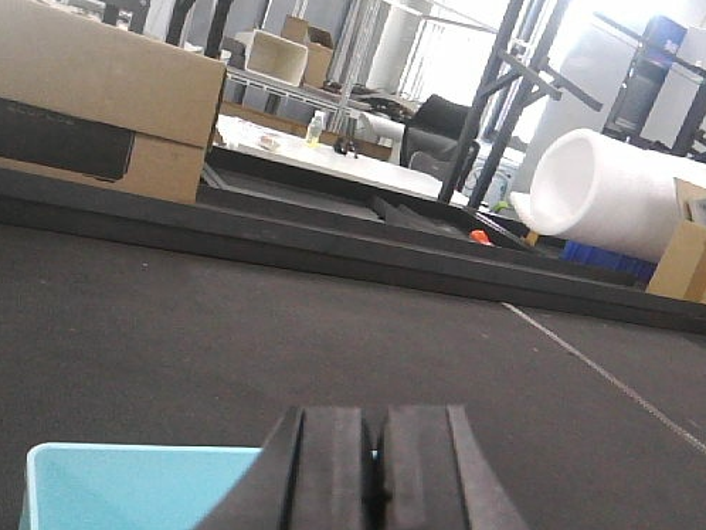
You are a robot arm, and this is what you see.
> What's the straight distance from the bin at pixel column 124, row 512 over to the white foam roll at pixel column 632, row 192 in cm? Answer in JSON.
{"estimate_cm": 179.5}
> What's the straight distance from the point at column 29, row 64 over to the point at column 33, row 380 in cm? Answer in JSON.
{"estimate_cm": 55.8}
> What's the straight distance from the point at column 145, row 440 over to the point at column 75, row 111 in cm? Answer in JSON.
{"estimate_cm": 61.5}
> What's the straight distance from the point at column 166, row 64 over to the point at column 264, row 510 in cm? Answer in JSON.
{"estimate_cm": 110.7}
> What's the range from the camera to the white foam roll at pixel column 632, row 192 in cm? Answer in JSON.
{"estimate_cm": 194.7}
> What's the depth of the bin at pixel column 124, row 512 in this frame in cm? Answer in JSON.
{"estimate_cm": 45.2}
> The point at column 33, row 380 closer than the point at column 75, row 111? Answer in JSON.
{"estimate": true}
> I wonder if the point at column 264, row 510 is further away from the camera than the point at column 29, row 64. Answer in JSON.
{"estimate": false}
